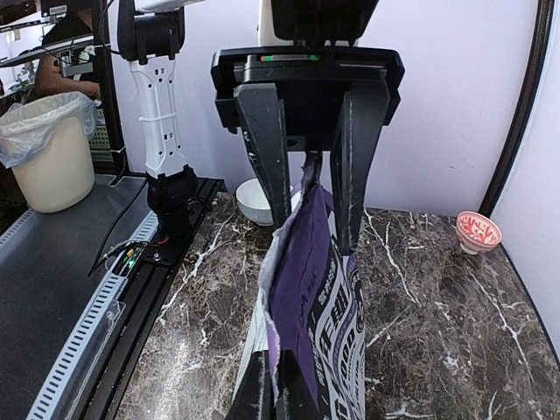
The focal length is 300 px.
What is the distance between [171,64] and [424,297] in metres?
0.57

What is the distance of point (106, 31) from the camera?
0.55 meters

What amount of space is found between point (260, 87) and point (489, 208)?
80.8cm

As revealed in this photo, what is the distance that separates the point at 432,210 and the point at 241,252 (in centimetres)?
52.5

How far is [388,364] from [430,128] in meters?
0.52

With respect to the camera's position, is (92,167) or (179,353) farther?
(92,167)

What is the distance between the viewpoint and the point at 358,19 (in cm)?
9.5

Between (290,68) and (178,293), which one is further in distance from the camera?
(178,293)

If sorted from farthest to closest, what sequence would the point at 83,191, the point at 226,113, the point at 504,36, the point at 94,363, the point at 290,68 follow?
the point at 83,191 → the point at 504,36 → the point at 94,363 → the point at 226,113 → the point at 290,68

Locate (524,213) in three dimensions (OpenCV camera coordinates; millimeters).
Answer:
(593, 5, 531)

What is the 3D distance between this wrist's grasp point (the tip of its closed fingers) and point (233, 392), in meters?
0.31

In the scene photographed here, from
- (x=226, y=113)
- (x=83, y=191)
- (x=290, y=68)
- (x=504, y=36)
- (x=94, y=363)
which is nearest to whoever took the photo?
(x=290, y=68)

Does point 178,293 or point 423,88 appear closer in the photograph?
point 178,293

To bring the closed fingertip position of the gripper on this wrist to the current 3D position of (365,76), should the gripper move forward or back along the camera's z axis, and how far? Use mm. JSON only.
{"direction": "forward", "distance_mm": 35}

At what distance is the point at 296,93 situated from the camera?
5.36 inches

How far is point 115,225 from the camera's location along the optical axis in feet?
1.95

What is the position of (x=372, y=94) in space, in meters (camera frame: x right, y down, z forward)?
(0.047, -0.054, 0.127)

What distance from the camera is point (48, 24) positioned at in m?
0.65

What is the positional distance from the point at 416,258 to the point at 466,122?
0.35m

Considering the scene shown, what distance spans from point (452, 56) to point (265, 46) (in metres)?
0.59

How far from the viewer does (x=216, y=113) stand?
0.68 metres

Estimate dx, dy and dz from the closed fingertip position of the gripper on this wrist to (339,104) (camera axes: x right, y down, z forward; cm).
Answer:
(3.4, -10.6, 4.9)

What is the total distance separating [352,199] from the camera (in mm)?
126

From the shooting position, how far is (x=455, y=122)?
0.59 meters

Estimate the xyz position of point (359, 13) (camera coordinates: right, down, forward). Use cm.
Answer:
(3.2, -7.1, 8.9)

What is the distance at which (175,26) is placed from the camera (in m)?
0.37

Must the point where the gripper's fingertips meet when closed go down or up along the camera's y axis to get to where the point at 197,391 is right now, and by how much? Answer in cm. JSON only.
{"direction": "down", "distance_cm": 18.2}
